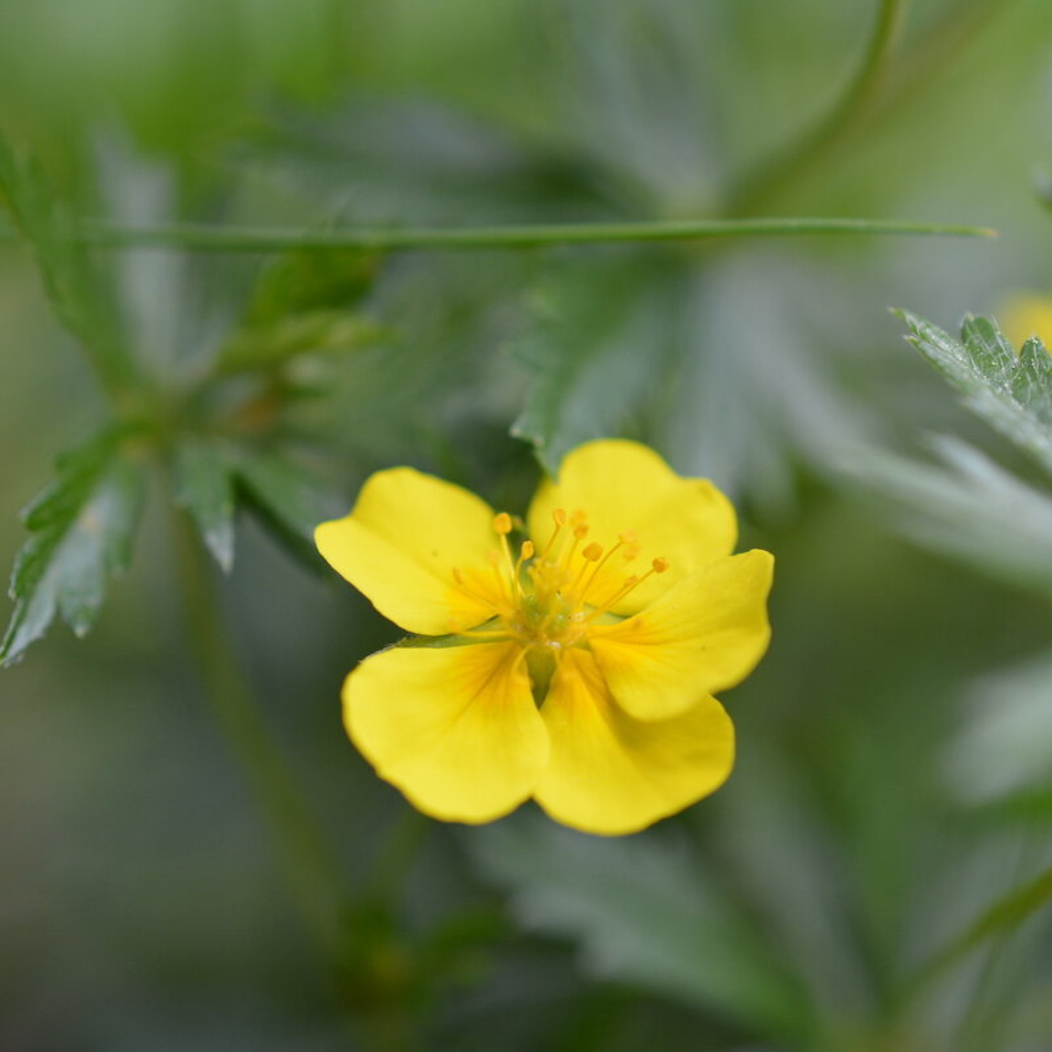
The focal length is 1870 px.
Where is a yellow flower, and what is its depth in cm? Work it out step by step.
Pixel: (553, 640)
Endpoints: (350, 674), (767, 633)
Size in pixels = sqrt((767 - 350)**2 + (674 - 633)**2) = 419 px
Physical size ~ 1.6 cm
Depth = focal length * physical size / size in pixels = 1870 * 1.6 / 419 = 7.1 cm
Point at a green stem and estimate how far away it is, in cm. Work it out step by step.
Pixel: (260, 752)
Endpoints: (177, 512), (335, 951)
Size in pixels = sqrt((335 - 177)**2 + (951 - 512)**2) = 467 px
Physical size ~ 2.3 cm
Depth = focal length * physical size / size in pixels = 1870 * 2.3 / 467 = 9.2 cm
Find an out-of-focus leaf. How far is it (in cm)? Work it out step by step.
Pixel: (429, 165)
Endpoints: (264, 140), (603, 194)
Size in pixels = sqrt((603 - 264)**2 + (194 - 140)**2) = 343 px
Physical size ~ 1.7 cm
Depth = focal length * physical size / size in pixels = 1870 * 1.7 / 343 = 9.3 cm
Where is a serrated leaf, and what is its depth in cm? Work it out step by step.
Pixel: (643, 919)
Endpoints: (476, 831), (808, 1009)
Size in pixels = sqrt((808 - 476)**2 + (1009 - 831)**2) = 377 px
Physical size ~ 1.8 cm
Depth = focal length * physical size / size in pixels = 1870 * 1.8 / 377 = 8.9 cm
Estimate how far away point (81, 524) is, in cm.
7.5
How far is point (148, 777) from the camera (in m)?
0.108
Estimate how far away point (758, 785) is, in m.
0.101
